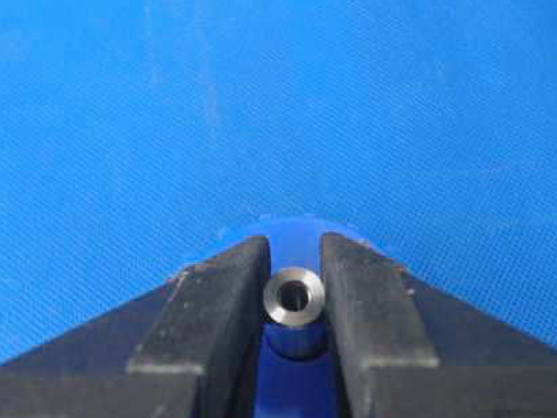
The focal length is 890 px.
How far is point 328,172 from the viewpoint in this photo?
23.3 centimetres

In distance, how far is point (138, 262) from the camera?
8.64 inches

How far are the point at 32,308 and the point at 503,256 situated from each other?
117 millimetres

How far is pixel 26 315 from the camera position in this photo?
0.212m

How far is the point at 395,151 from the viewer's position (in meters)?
0.237

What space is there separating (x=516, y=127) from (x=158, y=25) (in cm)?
10.5

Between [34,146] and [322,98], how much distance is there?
7.8 centimetres

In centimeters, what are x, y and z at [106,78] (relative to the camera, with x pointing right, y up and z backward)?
(-4.7, 3.6, -24.5)

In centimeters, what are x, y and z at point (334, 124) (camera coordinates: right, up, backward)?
(1.5, 2.3, -24.0)

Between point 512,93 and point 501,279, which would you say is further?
point 512,93

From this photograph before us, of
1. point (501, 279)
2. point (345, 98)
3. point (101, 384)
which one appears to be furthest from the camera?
point (345, 98)

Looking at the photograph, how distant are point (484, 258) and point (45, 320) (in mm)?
109

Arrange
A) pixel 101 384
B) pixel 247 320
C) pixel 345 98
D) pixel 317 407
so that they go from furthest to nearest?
pixel 345 98, pixel 317 407, pixel 247 320, pixel 101 384

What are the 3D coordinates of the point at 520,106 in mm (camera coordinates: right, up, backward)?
(67, 28, -246)

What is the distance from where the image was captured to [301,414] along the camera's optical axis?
0.155m

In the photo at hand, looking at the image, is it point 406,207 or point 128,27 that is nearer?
point 406,207

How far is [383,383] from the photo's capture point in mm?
88

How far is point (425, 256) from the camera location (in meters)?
0.223

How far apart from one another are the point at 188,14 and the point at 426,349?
0.181 m

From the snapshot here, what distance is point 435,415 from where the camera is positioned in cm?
8.0

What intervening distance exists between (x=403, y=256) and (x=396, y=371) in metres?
0.134

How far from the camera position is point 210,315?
0.109 m

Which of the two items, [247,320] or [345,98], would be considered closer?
[247,320]
